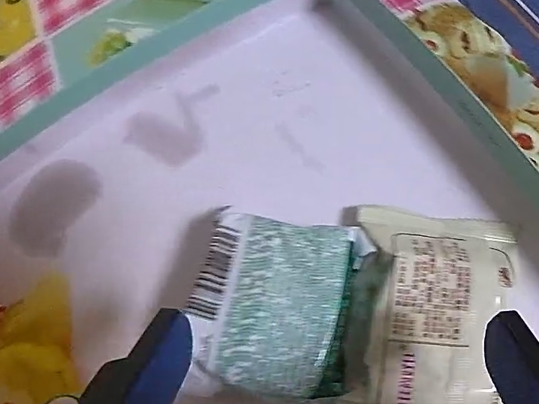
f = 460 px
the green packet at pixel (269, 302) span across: 5 cm.
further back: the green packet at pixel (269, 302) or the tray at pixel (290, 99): The tray.
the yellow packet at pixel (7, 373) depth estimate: 12 cm.
